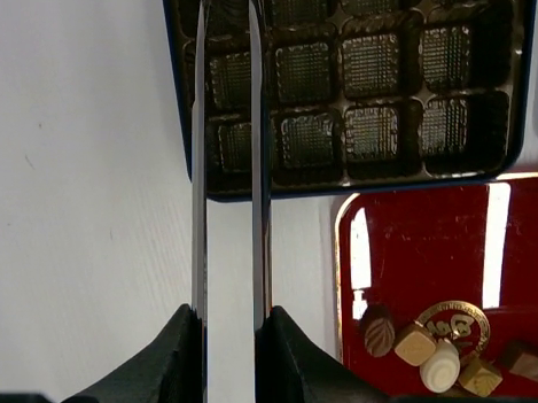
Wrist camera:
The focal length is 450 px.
If the camera pans steadily, which direction, right or left, makes the red tray @ (505, 254) drop out of view soonest?
=> Left
After turning this image 90 degrees to the right, is the red tray @ (505, 254) in the top or bottom half?
=> Bottom
